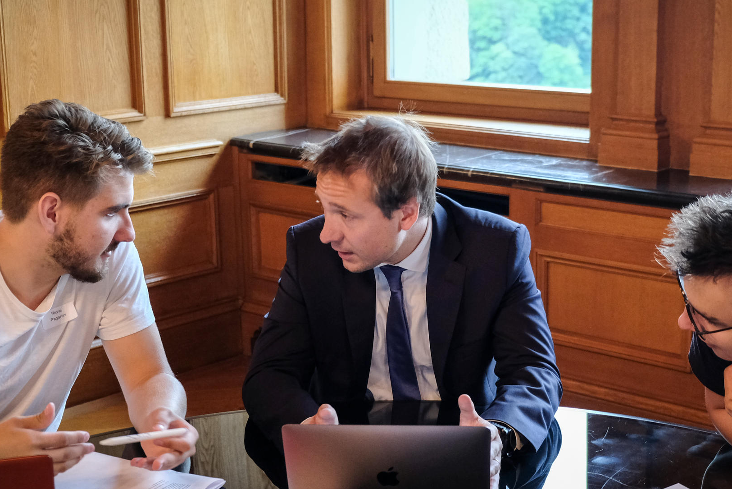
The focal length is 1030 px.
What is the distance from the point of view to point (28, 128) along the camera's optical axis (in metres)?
1.90

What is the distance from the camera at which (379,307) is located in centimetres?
210

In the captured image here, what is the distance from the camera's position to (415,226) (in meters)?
2.09

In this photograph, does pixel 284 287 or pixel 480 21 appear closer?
pixel 284 287

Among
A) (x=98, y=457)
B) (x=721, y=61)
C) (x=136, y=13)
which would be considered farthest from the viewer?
(x=136, y=13)

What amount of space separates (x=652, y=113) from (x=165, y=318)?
78.5 inches

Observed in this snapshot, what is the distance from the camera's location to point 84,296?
2015mm

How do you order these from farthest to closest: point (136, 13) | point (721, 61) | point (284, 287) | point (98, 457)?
point (136, 13)
point (721, 61)
point (284, 287)
point (98, 457)

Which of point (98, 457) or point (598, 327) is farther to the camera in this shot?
point (598, 327)

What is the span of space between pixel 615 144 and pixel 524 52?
0.68m

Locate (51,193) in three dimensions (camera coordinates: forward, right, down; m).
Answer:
(1.88, -0.57, -0.09)

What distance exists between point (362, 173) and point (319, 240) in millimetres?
188

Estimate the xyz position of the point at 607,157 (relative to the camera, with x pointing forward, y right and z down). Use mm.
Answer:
(3469, 822, -297)

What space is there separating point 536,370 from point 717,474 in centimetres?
41

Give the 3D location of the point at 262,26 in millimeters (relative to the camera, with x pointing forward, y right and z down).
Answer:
(4213, -419, -885)

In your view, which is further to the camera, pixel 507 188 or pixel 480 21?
pixel 480 21

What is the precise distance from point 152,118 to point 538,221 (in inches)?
59.9

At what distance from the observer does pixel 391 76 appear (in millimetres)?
4375

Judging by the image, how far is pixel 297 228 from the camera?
2.16m

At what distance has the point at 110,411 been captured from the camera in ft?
12.3

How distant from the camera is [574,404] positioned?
134 inches

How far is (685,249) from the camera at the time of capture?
1.52 metres

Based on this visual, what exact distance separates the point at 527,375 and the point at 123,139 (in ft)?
2.86
